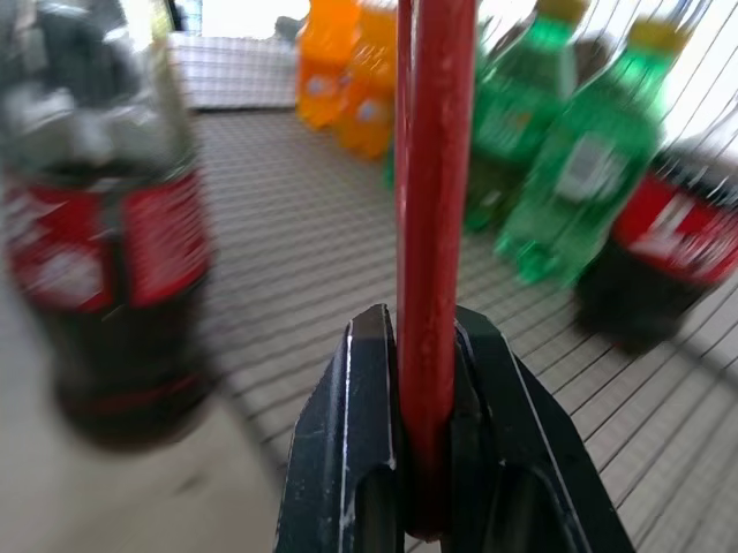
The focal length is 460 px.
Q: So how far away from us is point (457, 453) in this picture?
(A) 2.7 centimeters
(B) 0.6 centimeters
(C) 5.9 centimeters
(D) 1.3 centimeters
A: C
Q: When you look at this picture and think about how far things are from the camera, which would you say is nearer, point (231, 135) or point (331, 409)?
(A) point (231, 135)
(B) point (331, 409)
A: B
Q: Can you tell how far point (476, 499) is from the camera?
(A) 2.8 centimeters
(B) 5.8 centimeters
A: B
